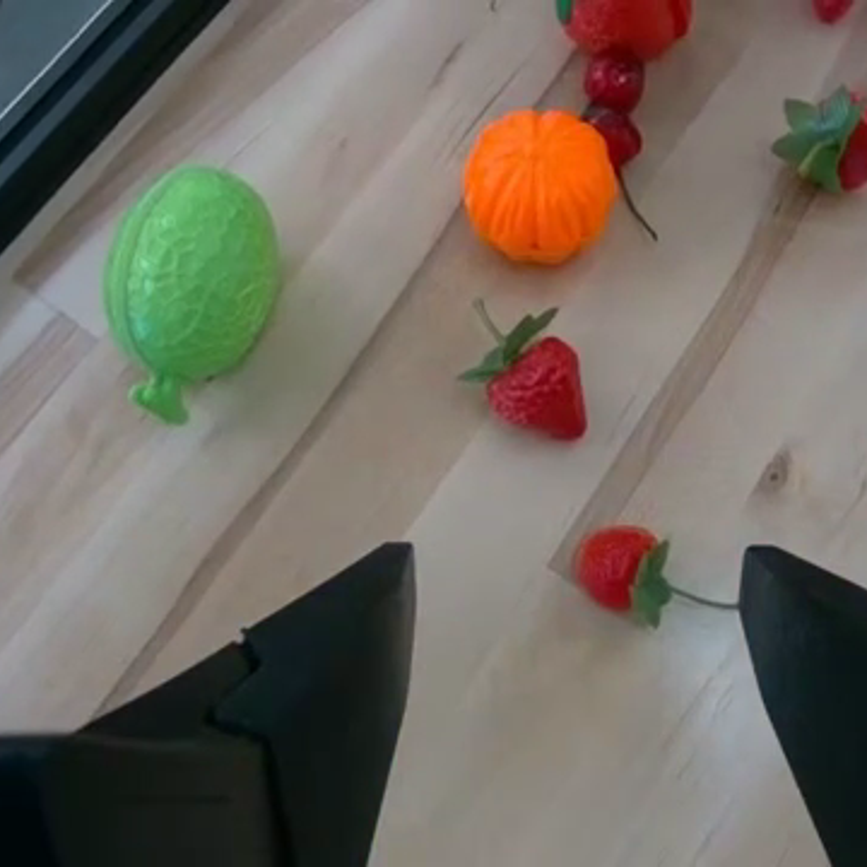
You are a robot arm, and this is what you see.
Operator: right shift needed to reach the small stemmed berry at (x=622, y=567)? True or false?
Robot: true
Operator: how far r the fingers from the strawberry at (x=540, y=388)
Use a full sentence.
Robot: From the end effector fingertips to the strawberry at (x=540, y=388) it is 13.9 centimetres.
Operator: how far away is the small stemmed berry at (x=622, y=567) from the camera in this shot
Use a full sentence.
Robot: The small stemmed berry at (x=622, y=567) appears at a camera distance of 23.8 centimetres.
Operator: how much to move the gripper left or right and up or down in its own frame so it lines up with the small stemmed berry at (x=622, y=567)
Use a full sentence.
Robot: In gripper coordinates, pointing the fingers straight at the small stemmed berry at (x=622, y=567) calls for a shift of 2.4 centimetres right and 6.2 centimetres down.
